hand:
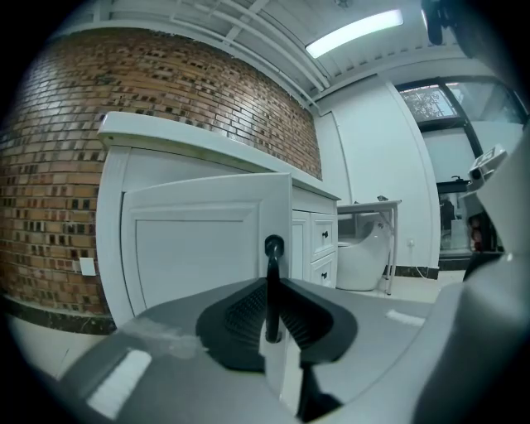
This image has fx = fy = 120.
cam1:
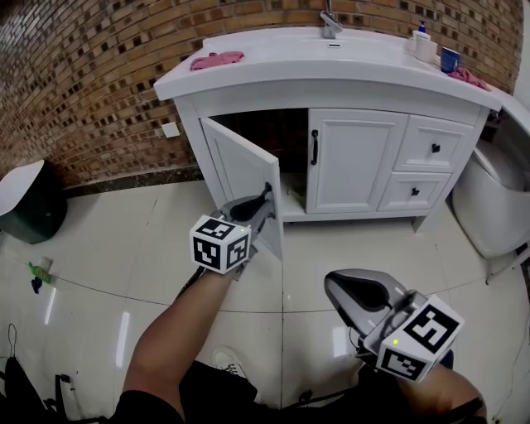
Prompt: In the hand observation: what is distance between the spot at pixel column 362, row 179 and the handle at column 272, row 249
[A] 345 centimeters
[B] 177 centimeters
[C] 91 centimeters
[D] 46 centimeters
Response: [B] 177 centimeters

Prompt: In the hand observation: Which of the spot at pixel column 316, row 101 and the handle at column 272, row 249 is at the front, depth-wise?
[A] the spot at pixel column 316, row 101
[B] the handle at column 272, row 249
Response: [B] the handle at column 272, row 249

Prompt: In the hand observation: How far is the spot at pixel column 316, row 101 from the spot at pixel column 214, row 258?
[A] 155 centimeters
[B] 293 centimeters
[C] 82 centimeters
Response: [B] 293 centimeters

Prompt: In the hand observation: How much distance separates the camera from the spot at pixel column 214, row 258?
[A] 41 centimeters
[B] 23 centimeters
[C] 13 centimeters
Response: [C] 13 centimeters

